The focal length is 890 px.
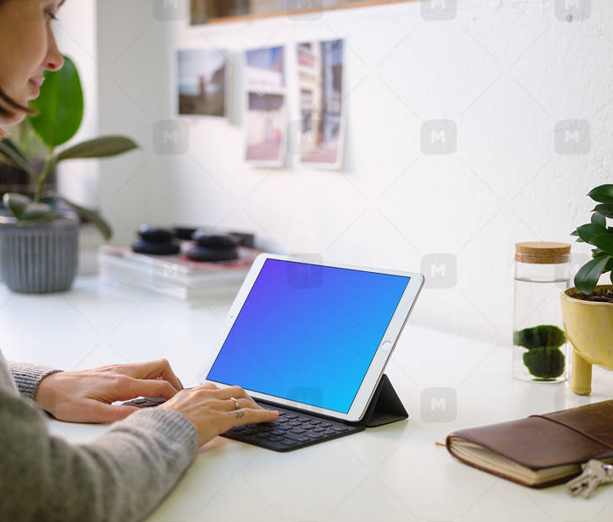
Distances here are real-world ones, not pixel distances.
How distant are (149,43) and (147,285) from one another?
0.66 m

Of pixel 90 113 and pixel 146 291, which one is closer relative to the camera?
pixel 146 291

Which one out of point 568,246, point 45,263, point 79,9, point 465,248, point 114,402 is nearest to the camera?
point 114,402

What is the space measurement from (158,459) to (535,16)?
84 cm

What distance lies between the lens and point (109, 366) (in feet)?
3.34

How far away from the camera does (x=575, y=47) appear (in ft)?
3.97

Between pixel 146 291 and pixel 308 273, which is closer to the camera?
pixel 308 273

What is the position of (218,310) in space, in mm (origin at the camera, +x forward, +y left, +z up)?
(1549, 153, -85)

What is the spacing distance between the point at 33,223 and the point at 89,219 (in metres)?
0.27

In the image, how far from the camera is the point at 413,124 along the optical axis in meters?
1.46

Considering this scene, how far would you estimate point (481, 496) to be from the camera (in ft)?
2.52

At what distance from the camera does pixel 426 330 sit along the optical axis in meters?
1.45

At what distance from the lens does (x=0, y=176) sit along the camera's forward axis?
2083mm

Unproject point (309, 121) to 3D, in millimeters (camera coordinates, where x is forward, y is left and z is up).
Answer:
(1675, -4, 259)

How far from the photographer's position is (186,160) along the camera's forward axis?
2024 millimetres

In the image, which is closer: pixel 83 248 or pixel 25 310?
pixel 25 310

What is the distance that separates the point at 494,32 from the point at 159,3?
0.98 m

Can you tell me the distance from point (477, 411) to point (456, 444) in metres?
0.17

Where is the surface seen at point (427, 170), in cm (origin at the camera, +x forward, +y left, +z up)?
(145, -19, 14)

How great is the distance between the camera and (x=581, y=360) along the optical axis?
108 cm

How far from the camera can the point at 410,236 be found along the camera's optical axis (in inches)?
58.6

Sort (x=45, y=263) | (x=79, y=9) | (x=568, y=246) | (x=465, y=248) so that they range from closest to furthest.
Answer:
(x=568, y=246) → (x=465, y=248) → (x=45, y=263) → (x=79, y=9)

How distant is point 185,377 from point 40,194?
2.63 ft
